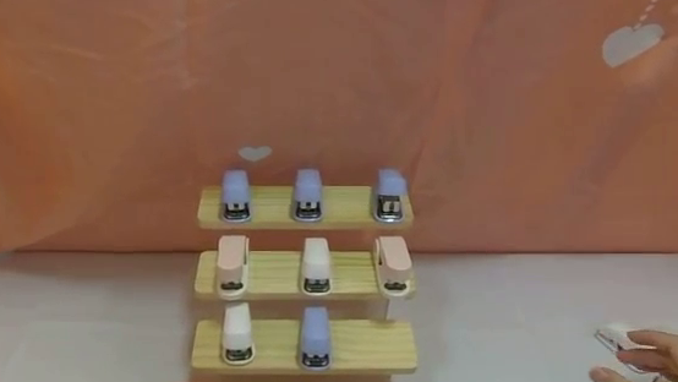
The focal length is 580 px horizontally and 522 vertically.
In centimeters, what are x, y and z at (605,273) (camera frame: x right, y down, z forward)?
(33.3, 11.5, 75.6)

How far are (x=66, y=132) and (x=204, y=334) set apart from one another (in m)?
0.241

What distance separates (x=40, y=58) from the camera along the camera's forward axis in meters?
0.456

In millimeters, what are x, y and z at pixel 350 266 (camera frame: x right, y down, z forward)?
(10, 79, 550)

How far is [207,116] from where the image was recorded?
19.43 inches

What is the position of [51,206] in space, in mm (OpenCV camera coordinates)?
(-298, 18, 583)

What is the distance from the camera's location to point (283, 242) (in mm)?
575

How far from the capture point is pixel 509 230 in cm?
71.5

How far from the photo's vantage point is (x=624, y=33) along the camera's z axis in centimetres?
51.3

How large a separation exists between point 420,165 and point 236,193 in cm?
19.1

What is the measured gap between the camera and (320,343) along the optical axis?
49.6 cm

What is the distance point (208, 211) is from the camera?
532mm

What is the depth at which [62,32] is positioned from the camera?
434 mm

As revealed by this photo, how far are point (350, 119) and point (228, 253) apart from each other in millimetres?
173

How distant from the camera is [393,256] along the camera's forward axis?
512 millimetres
